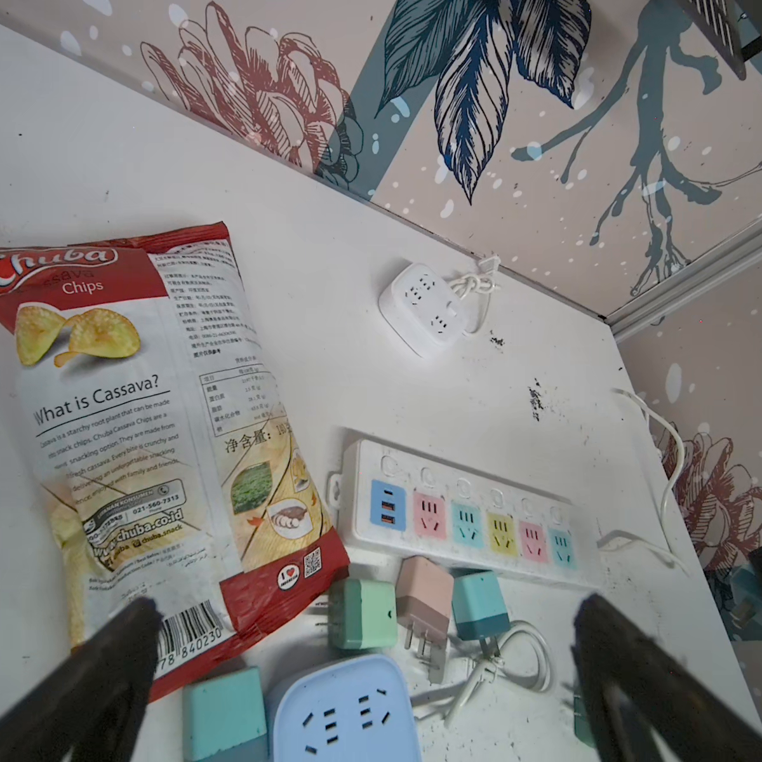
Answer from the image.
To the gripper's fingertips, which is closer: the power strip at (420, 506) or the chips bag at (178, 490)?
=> chips bag
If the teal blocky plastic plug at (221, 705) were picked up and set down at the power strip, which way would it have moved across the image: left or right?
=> right
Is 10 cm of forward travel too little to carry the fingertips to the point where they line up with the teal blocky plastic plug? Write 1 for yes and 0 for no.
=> 0
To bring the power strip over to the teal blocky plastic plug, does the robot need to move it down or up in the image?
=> down
